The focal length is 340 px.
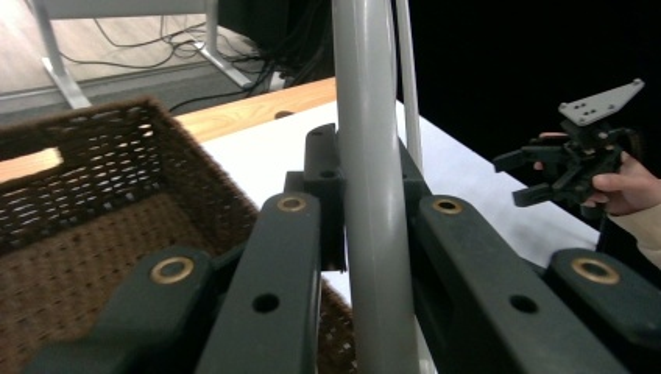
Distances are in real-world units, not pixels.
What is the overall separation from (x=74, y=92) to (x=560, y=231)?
175.2 cm

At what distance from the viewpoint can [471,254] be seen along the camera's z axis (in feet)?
0.21

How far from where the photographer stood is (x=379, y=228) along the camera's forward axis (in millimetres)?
84

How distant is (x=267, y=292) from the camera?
56 mm

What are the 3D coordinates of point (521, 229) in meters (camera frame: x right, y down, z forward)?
(0.300, 0.067, 0.530)

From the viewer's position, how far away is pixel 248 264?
0.204 ft

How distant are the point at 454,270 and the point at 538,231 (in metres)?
0.57

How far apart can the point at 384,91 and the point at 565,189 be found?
402mm

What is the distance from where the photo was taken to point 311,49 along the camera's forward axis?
198.7cm

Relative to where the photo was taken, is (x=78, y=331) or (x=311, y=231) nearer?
(x=311, y=231)

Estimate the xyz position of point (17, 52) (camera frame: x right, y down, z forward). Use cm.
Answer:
(-141.4, -61.1, 152.3)

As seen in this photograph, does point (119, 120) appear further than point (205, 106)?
No

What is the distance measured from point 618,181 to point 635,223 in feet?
0.29

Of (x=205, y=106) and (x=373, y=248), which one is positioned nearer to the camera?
(x=373, y=248)

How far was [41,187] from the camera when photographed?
0.998 ft

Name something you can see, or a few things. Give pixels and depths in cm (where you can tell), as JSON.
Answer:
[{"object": "brown wicker basket", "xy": [94, 203], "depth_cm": 35.4}, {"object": "grey hanger", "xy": [371, 156]}]

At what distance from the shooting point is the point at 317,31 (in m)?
1.92

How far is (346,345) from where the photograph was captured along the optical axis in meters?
0.24
